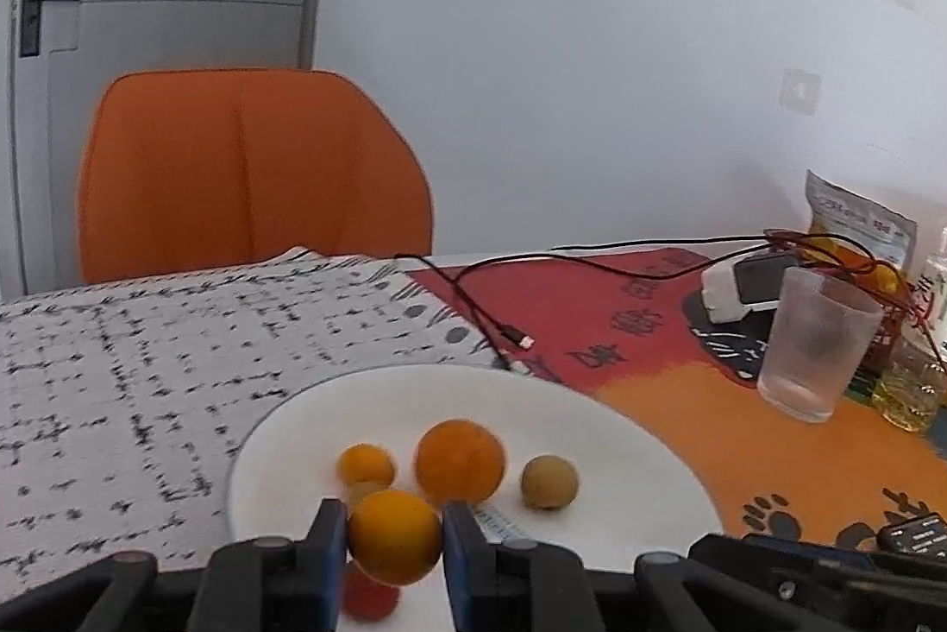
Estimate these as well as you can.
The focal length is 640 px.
Ignore everything else; how wide is the tan round fruit @ column 548, row 481 in centimeters? Spell it out.
Answer:
three centimetres
Distance of the tan round fruit @ column 548, row 481 relative to the small orange fruit @ column 366, row 464 in centimeters? Spell it out.
Answer:
eight centimetres
The orange chair @ column 250, row 184 from the white plate @ column 621, row 460, distance in centimeters? Spell it out.
Answer:
sixty-three centimetres
Between the tan round fruit @ column 548, row 481 and the orange chair, which is at greater depth?
Answer:
the orange chair
